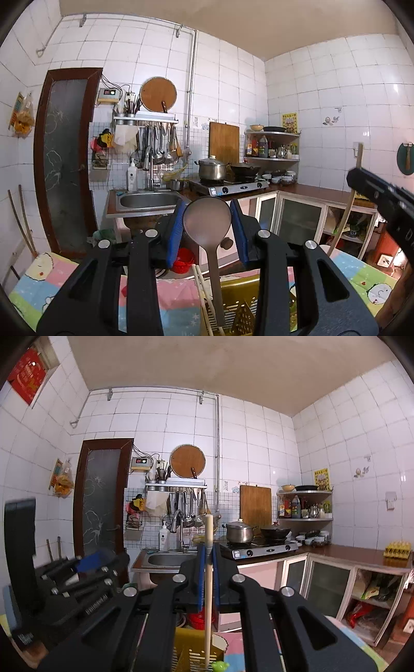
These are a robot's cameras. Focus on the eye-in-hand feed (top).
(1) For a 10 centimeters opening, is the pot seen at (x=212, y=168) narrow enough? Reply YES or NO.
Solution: NO
